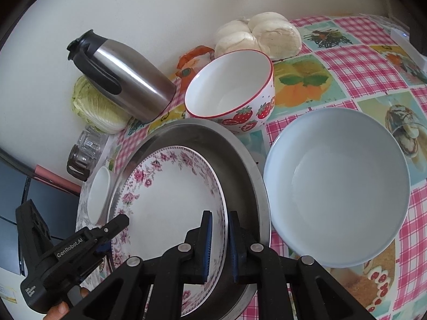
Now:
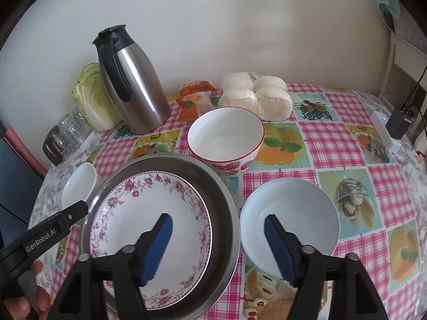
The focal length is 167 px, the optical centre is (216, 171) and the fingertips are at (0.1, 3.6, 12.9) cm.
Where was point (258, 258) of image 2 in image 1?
[301, 235]
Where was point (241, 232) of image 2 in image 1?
[269, 199]
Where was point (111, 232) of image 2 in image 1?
[133, 232]
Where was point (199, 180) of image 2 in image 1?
[208, 144]
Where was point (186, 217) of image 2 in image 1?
[202, 195]
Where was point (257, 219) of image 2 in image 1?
[292, 179]
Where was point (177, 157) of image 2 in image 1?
[178, 126]
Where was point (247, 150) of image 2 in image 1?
[256, 90]
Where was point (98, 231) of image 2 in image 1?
[120, 234]
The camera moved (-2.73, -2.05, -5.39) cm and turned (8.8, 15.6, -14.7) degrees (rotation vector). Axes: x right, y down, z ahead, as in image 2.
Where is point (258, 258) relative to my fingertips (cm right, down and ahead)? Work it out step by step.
In image 1: (301, 235)
Lens distortion: significant, but it mostly cancels in the depth
Corrected for the turn = (301, 235) rotated by (-8.8, -15.6, 14.7) degrees = (233, 274)
Shift in x = 233 − 258 = -25 px
Pixels from centre = 233 − 216 = 17 px
Depth = (focal length × move right − pixels from centre × move ahead) / shift = (167 × (-2.73) − 17 × (-5.39)) / (-25) = (-455.91 − (-91.63)) / (-25) = -364.28 / (-25) = 14.6 cm
Right of the camera ≈ 4.2 cm
Down from the camera ≈ 8.6 cm
Offset = (right, down, depth) − fingertips = (4.2, 8.6, 14.6) − (0.1, 3.6, 12.9) = (4.1, 5.0, 1.7) cm
Between the fingers? no
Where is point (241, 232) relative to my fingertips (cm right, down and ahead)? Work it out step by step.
In image 1: (269, 199)
Lens distortion: small
Corrected for the turn = (269, 199) rotated by (-8.8, -15.6, 14.7) degrees = (211, 231)
Shift in x = 211 − 241 = -30 px
Pixels from centre = 211 − 216 = -5 px
Depth = (focal length × move right − pixels from centre × move ahead) / shift = (167 × (-2.73) − (-5) × (-5.39)) / (-30) = (-455.91 − 26.95) / (-30) = -482.86 / (-30) = 16.1 cm
Right of the camera ≈ 2.6 cm
Down from the camera ≈ 6.2 cm
Offset = (right, down, depth) − fingertips = (2.6, 6.2, 16.1) − (0.1, 3.6, 12.9) = (2.5, 2.6, 3.2) cm
Between the fingers? no
